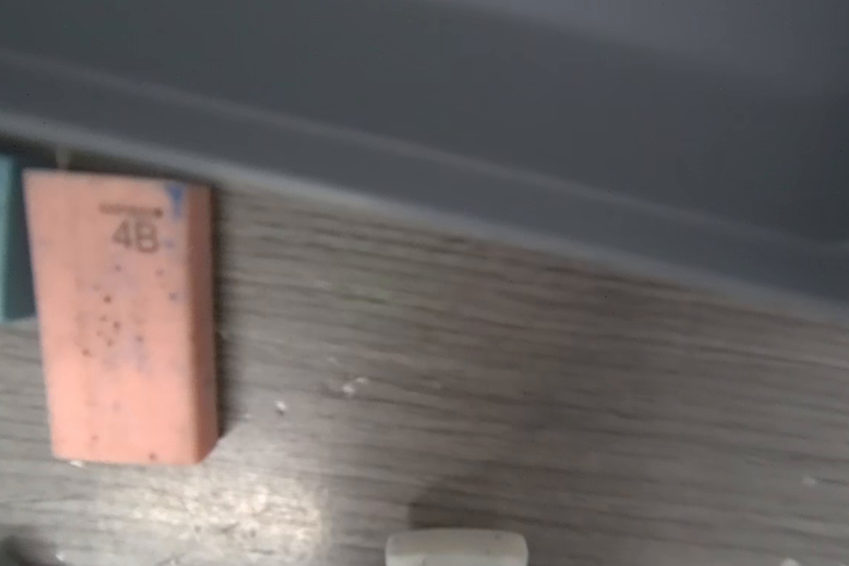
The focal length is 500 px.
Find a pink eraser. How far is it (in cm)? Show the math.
Location: (120, 235)
Edge pixels: (116, 176), (126, 462)
Size in the image = √((126 − 116)² + (462 − 176)²) = 286 px
Actual size ≈ 4.3 cm
Depth = focal length × actual size ÷ size in the image = 500 × 4.3 ÷ 286 = 7.5 cm
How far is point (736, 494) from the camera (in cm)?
9.8
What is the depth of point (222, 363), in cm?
9.1
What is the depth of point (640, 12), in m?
0.08
